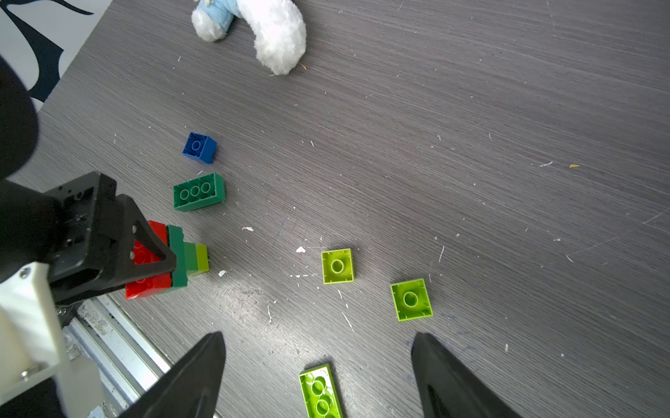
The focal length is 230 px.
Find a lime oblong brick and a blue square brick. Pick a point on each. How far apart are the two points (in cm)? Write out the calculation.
Lime oblong brick: at (321, 391), depth ≈ 23.7 cm
Blue square brick: at (199, 146), depth ≈ 31.8 cm
Offset across the image ≈ 30.0 cm
Depth offset = 31.8 − 23.7 = 8.1 cm
Distance = √(offset across the image² + depth offset²) = √(30.0² + 8.1²) = 31.1 cm
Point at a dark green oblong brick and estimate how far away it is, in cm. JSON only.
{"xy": [198, 191], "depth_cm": 30.4}
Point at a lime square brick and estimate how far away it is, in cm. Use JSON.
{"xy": [337, 266], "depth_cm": 25.1}
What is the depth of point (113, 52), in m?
0.441
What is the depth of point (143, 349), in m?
0.301
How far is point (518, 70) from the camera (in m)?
0.266
